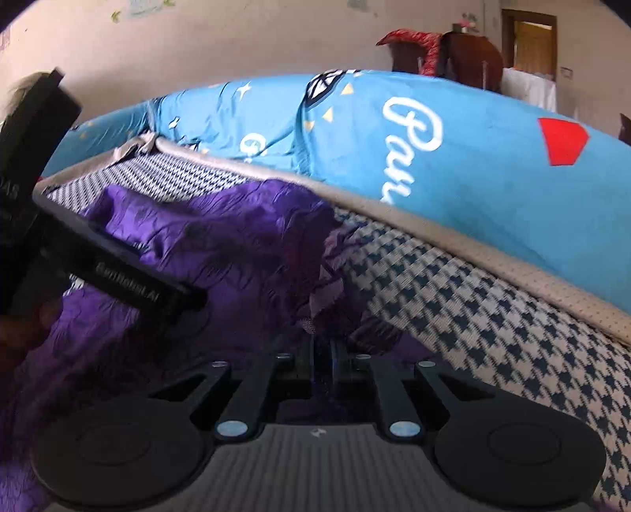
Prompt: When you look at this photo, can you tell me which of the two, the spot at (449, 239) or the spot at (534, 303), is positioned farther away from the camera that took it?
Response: The spot at (449, 239).

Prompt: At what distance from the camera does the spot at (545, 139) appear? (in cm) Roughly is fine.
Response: Around 19 cm.

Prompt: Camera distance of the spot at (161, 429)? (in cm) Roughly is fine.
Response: Around 5 cm.

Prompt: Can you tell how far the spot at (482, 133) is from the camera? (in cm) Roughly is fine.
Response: Around 22 cm.

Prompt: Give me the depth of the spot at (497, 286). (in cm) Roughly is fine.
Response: Around 23 cm.

